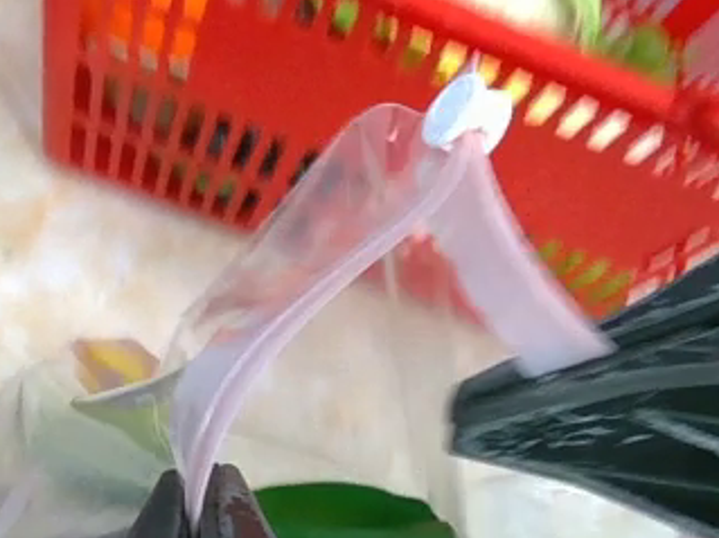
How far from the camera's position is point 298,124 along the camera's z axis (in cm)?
48.6

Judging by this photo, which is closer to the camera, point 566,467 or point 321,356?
point 566,467

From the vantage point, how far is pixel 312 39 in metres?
0.43

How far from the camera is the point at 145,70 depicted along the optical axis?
47.2 cm

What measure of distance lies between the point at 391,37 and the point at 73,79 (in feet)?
0.54

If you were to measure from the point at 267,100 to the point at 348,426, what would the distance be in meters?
0.20

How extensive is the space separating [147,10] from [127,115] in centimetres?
8.2

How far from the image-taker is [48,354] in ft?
1.66

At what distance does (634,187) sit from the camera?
18.95 inches

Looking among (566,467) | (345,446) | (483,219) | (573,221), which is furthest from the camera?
(345,446)

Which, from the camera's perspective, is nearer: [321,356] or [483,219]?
[483,219]

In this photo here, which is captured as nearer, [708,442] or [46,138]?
[708,442]

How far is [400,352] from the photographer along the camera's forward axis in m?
0.60

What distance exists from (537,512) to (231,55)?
31.7 centimetres

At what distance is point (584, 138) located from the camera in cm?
45.7

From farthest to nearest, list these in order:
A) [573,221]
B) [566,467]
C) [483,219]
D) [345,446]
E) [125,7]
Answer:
[345,446]
[573,221]
[125,7]
[566,467]
[483,219]

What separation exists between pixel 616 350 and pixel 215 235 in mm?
414

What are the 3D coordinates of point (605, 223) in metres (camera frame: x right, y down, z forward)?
(0.118, -0.021, 0.509)

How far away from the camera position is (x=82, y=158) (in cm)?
55.1

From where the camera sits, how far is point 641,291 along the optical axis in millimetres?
558

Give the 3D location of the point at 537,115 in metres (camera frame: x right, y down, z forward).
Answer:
(0.077, -0.067, 0.460)

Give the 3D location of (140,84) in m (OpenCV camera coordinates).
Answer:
(-0.109, -0.091, 0.481)

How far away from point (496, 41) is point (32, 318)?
28.0cm
